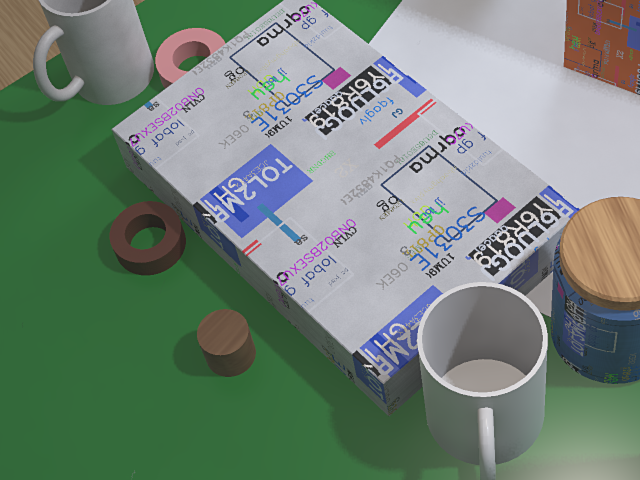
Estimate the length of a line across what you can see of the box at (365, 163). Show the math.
Real span ≈ 20.0 cm
Opposite edges: (251, 285), (432, 94)
Apparent span = √((432 − 251)² + (285 − 94)²) = 263 px
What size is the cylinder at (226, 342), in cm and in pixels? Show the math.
Real span ≈ 4.9 cm
Opposite edges: (216, 311), (237, 375)
Apparent span = √((237 − 216)² + (375 − 311)²) = 67 px
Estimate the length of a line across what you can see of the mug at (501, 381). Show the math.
Real span ≈ 7.8 cm
Opposite edges: (422, 381), (545, 381)
Apparent span = 545 − 422 = 123 px
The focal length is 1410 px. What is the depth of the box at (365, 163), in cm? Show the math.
Distance = focal length × real span / apparent span = 1410 × 20.0 / 263 = 107.2 cm
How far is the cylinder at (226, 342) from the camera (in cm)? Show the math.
Distance = focal length × real span / apparent span = 1410 × 4.9 / 67 = 103.1 cm
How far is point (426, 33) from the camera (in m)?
1.17
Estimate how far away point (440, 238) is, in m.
1.00
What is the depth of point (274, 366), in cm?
102.3
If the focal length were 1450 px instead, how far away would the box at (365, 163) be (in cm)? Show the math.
Distance = focal length × real span / apparent span = 1450 × 20.0 / 263 = 110.3 cm
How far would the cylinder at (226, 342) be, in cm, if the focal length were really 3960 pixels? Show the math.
Distance = focal length × real span / apparent span = 3960 × 4.9 / 67 = 289.6 cm
